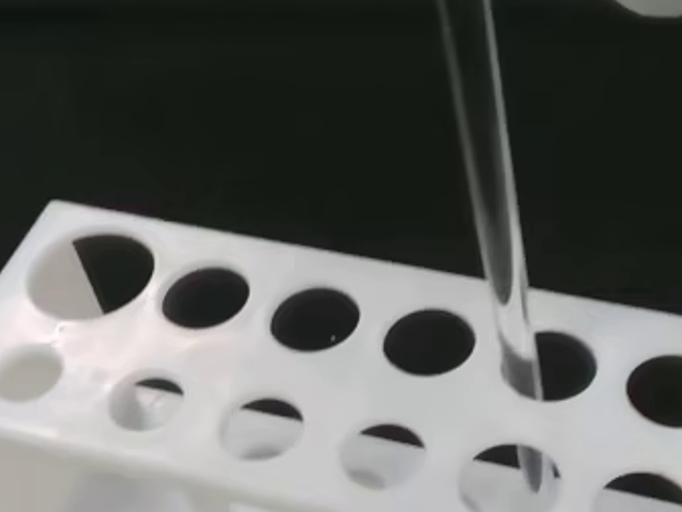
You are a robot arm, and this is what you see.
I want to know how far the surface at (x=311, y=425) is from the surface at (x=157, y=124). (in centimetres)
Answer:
23.9
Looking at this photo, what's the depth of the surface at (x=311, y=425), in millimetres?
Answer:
273
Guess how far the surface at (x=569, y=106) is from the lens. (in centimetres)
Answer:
46.8
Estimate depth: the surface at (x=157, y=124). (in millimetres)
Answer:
486
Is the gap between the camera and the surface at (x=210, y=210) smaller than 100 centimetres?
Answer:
Yes
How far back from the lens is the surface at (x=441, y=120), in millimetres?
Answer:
471
